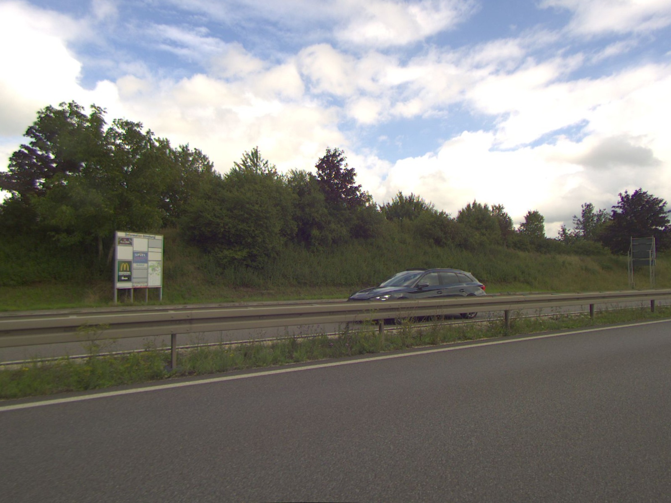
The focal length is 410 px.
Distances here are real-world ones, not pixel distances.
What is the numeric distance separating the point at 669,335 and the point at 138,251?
20.0 meters

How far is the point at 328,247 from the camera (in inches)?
1307

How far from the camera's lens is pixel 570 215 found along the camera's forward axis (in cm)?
6453

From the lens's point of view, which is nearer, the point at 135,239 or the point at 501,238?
the point at 135,239

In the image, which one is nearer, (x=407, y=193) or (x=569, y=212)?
(x=407, y=193)

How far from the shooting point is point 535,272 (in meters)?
41.8

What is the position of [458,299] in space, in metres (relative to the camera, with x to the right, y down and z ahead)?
(2.62, 0.99, 9.01)

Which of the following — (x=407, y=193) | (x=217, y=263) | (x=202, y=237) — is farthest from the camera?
(x=407, y=193)

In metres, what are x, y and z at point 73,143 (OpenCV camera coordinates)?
(-12.30, -4.85, 18.72)

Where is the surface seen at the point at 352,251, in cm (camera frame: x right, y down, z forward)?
(130, 3, 3266)

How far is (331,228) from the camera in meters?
31.8

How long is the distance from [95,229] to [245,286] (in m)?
8.73

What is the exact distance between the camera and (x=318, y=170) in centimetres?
3433

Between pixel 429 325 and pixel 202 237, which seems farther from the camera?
pixel 202 237

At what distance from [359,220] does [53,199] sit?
892 inches

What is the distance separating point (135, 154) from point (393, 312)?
1757 centimetres

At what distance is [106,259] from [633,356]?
22.5 metres

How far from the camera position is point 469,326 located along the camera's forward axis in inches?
384

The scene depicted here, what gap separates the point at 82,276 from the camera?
20.5 metres

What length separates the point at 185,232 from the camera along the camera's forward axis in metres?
26.9

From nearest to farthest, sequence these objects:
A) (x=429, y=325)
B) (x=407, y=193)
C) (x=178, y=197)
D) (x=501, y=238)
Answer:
1. (x=429, y=325)
2. (x=178, y=197)
3. (x=501, y=238)
4. (x=407, y=193)

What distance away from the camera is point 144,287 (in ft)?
66.3

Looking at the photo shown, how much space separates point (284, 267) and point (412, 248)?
13846 millimetres
